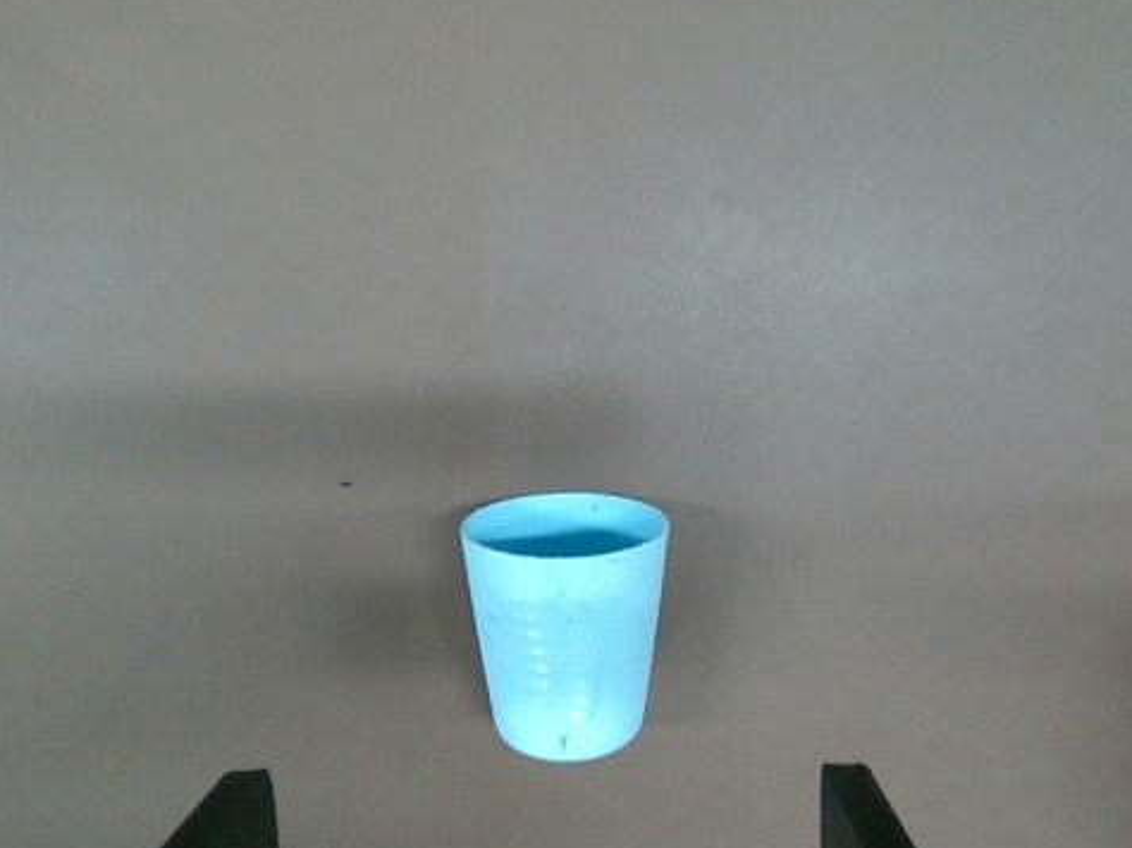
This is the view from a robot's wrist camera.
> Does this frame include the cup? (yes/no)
yes
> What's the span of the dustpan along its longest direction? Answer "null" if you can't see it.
null
